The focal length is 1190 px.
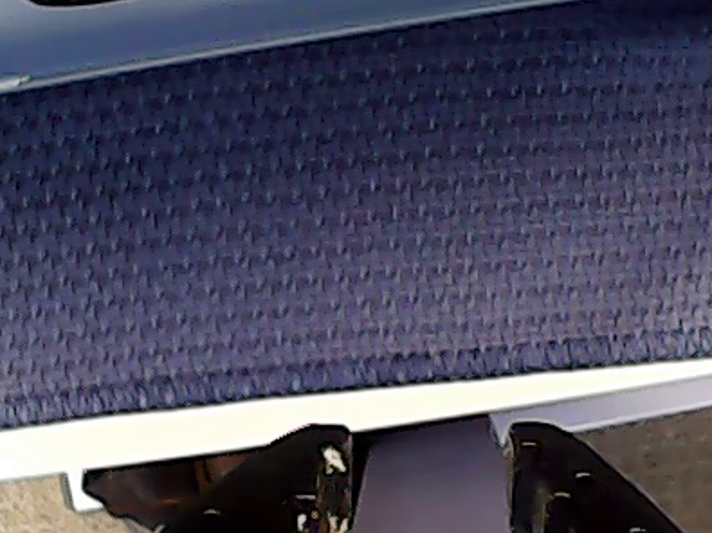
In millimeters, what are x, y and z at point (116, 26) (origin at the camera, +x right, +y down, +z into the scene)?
(-49, -49, 238)

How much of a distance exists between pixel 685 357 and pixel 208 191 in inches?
4.57

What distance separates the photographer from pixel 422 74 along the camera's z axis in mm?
262

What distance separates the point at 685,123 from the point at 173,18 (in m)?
0.115

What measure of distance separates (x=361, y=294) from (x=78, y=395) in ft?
0.230

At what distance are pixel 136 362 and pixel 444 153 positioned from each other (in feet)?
0.280

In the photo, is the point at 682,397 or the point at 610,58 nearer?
the point at 610,58

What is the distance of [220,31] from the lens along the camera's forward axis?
0.251m

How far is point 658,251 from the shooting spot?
26.7 cm

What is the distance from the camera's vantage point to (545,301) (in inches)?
10.59

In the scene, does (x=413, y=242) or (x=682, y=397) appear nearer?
(x=413, y=242)

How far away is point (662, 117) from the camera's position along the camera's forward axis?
0.262 metres

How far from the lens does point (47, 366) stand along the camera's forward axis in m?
0.275

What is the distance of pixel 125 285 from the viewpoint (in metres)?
0.271

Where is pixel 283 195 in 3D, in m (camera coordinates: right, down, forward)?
(-0.016, -0.016, 0.267)

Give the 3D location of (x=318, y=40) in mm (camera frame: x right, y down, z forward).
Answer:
(-9, -50, 263)

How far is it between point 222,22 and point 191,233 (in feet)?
0.165

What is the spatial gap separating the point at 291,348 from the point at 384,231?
0.034 metres

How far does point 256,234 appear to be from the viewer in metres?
0.268

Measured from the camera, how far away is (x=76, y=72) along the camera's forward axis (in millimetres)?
264
